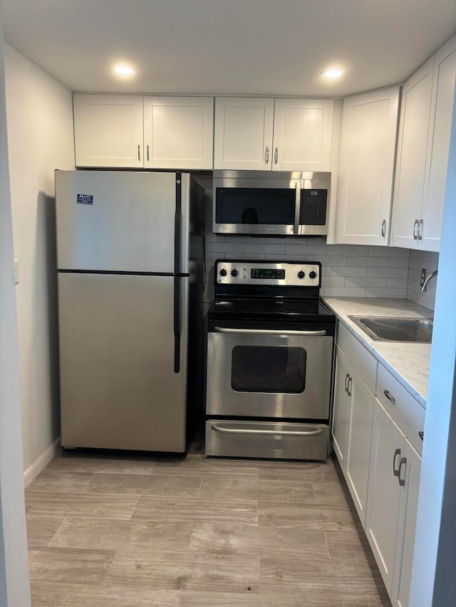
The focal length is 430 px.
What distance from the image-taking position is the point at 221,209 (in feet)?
9.18

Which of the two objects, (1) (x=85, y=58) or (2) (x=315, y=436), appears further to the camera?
(2) (x=315, y=436)

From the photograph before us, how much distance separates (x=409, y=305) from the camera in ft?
9.36

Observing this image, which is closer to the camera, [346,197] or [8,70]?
[8,70]

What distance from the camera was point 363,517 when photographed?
6.17 feet

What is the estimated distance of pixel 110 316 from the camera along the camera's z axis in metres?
2.50

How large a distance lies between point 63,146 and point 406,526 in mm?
2649

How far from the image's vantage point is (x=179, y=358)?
2.50 meters

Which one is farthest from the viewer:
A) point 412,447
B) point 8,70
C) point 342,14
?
point 8,70

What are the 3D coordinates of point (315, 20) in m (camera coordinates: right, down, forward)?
(0.36, -1.15, 1.75)

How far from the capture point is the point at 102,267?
2.46m

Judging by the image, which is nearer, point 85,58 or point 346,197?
point 85,58

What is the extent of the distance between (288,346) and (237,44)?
63.1 inches

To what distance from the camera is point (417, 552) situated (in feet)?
3.24

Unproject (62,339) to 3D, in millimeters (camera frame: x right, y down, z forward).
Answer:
(-974, 214, 2523)

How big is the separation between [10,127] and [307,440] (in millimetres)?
2363

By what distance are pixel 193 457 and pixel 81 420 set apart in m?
0.72

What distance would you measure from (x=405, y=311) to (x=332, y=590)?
1591mm

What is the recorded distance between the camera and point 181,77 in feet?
7.95

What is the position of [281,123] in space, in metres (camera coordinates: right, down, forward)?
(0.34, -1.15, 2.73)

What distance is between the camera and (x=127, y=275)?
2457 millimetres

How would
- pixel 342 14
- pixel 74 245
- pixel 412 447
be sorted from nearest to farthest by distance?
pixel 412 447
pixel 342 14
pixel 74 245

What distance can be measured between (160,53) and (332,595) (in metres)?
2.52
